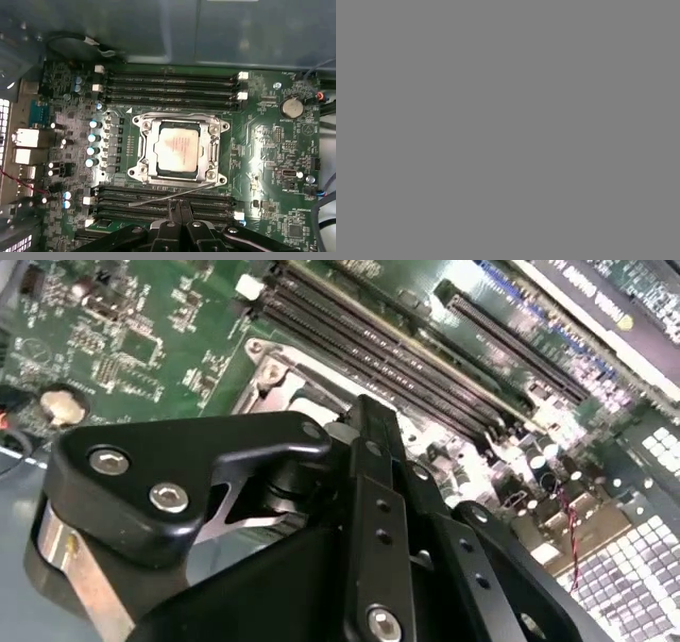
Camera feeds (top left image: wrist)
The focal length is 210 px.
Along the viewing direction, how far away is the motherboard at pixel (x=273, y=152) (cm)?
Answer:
around 21.3 cm
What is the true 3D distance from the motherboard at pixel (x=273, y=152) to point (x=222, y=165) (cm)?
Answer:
around 5.3 cm
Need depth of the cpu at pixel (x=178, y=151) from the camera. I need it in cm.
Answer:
around 21.1 cm
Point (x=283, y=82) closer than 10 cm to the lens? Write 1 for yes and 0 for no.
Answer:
0
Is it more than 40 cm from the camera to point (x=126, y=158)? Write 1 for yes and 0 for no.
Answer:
0
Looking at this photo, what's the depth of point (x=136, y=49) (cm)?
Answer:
around 20.7 cm
